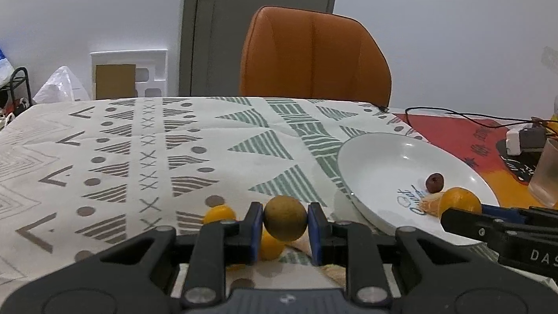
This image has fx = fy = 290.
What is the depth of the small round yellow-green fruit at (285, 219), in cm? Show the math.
True size ≈ 2.2 cm
Endpoints: (285, 196), (285, 242)
Apparent size = 242 − 196 = 46 px
Depth = focal length × true size / apparent size = 290 × 2.2 / 46 = 13.9 cm
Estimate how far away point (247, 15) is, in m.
1.558
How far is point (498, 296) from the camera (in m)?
0.048
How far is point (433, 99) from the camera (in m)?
1.048
